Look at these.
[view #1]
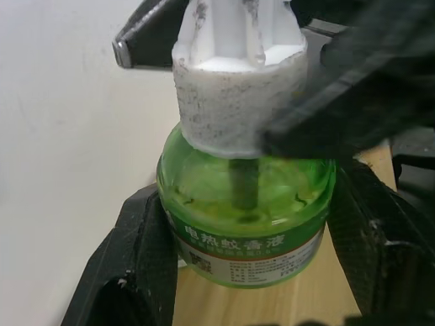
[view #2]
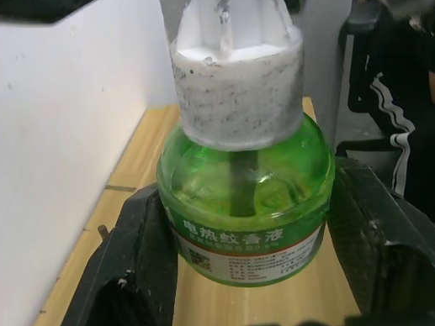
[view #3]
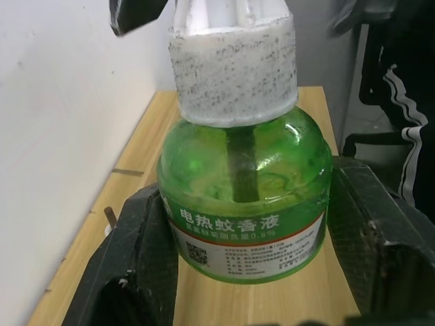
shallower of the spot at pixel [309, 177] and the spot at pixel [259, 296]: the spot at pixel [309, 177]
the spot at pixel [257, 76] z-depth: 6.2 cm
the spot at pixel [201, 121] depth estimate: 6.8 cm
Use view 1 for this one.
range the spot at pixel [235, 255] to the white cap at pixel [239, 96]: 3.5 cm
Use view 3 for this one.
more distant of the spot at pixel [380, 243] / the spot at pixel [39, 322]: the spot at pixel [39, 322]
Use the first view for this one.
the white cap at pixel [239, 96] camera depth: 5.7 cm
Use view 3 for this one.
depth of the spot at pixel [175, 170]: 7.6 cm
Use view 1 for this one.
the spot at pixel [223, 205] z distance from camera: 6.8 cm
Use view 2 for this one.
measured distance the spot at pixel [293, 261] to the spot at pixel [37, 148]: 29.0 cm
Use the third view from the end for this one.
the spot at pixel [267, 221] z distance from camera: 6.8 cm
